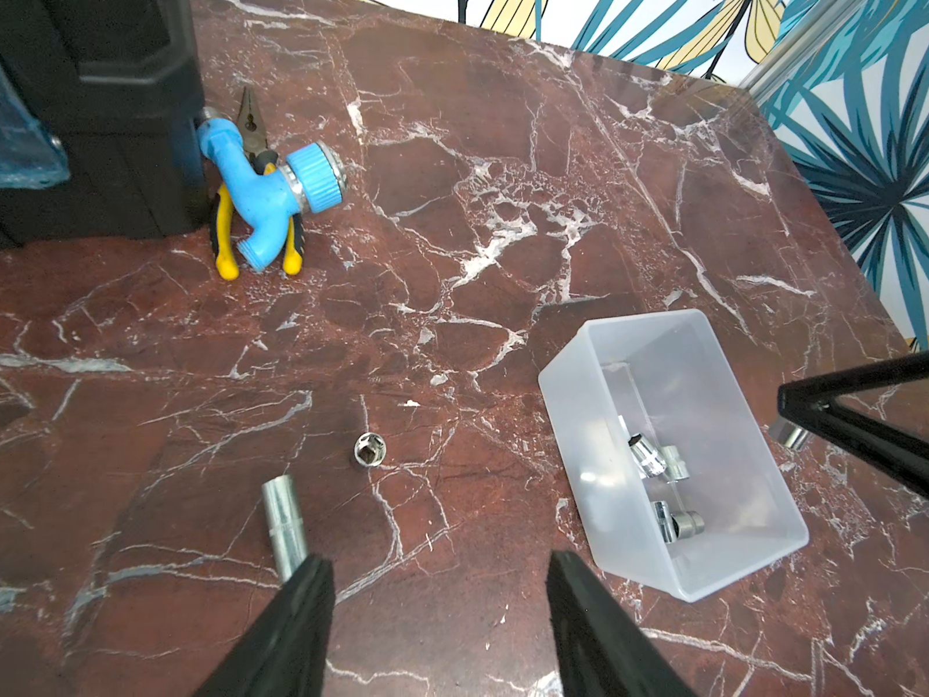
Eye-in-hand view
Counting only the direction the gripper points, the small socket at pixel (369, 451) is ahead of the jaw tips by 11.9 cm.
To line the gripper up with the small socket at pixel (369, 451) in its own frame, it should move 4.2 cm left and 6.9 cm down.
